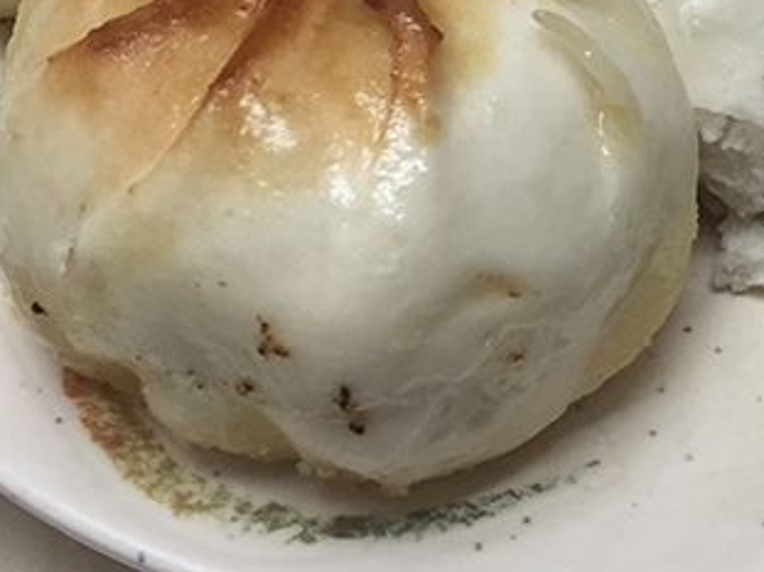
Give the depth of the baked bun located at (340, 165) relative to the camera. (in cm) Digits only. 22.5
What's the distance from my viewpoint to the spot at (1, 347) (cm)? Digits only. 24.9
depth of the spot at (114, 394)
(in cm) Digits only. 24.7
